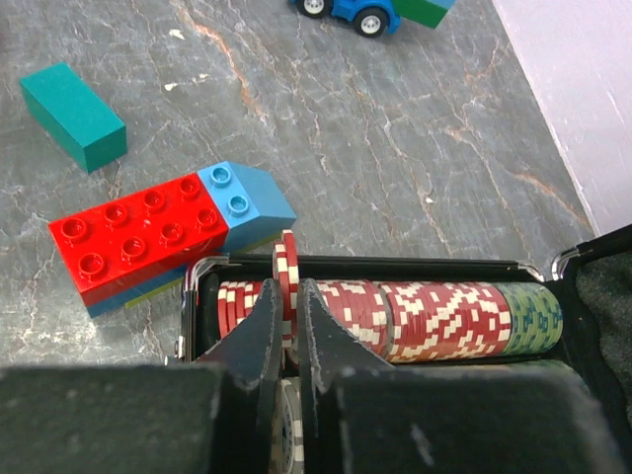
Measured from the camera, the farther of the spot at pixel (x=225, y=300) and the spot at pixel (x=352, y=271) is the spot at pixel (x=352, y=271).
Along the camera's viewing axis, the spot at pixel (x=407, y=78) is 13.7 in out.
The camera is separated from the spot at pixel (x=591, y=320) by 9.6 in.
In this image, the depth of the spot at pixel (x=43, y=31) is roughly 9.8 in.
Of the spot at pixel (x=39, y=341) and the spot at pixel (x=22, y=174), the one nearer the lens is the spot at pixel (x=39, y=341).
